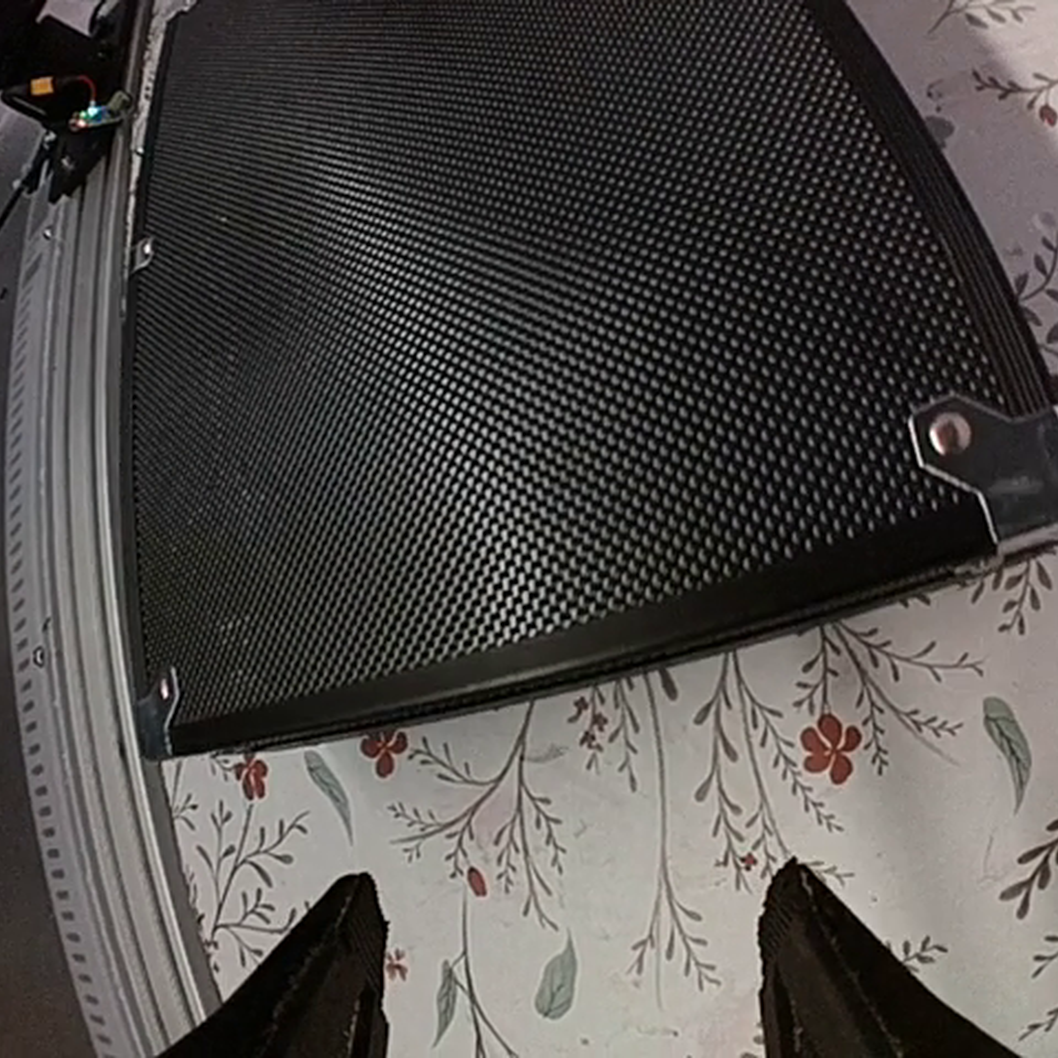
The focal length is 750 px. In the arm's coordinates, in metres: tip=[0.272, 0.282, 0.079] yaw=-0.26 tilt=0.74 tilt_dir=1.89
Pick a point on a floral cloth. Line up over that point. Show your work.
Floral cloth: at (1012, 761)
Where the gripper would land: (721, 801)
Offset right in the picture ≈ 0.065 m
Offset up in the picture ≈ 0.007 m
Picture right, in the arm's axes = (cos(yaw), sin(yaw)) = (cos(-0.26), sin(-0.26)) = (0.966, -0.257)
Picture up, in the arm's axes = (-sin(yaw), cos(yaw)) = (0.257, 0.966)
Move = offset right × picture right + offset up × picture up = 0.065 × (0.966, -0.257) + 0.007 × (0.257, 0.966) = (0.065, -0.010) m
Goal = tip + move = (0.272, 0.282) + (0.065, -0.010) = (0.337, 0.272) m
Length of the move = √(0.065² + (-0.010)²) = 0.066 m
Lined up before the move (within 0.02 m)? 0.066 ≥ 0.02, so no
